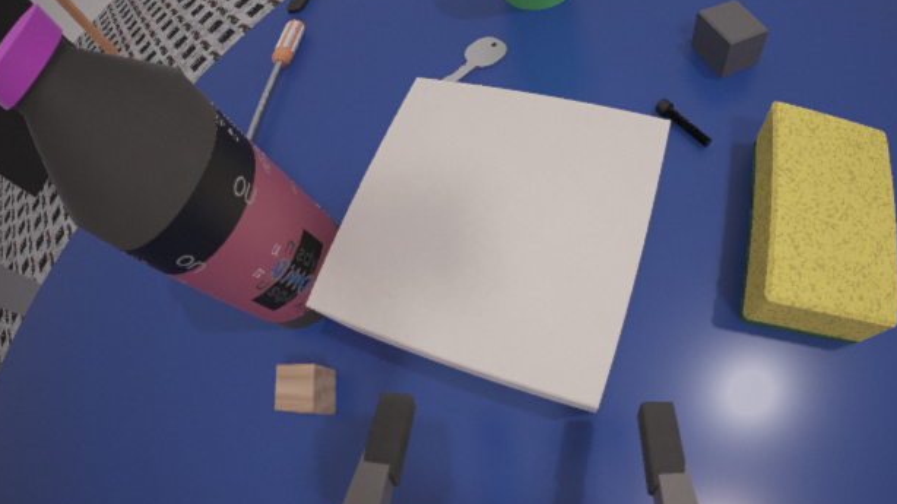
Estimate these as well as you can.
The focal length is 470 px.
Prompt: am I lined up on the bolt to within 5 centimetres
Response: No

Prompt: Give the depth of the cube near column 728, row 37 relative to the camera. Answer in cm. No need to be exact. Say it as you would aloud.
Response: Twenty-two centimetres

Prompt: The cube near column 728, row 37 sideways from the fingers: how far? Answer in cm. No need to be exact. Say it as you would aloud.
Response: Eleven centimetres to the right

